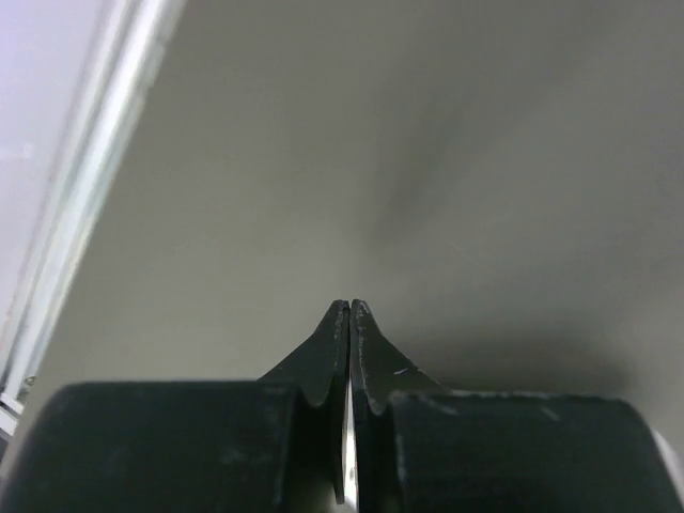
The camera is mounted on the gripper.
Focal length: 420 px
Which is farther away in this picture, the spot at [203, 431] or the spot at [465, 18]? The spot at [465, 18].
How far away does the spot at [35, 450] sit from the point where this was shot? 1.2 in.
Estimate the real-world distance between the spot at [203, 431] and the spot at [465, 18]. 5.6 in.
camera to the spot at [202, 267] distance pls 7.6 in.
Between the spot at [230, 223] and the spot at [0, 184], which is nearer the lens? The spot at [230, 223].
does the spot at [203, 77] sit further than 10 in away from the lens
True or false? False.
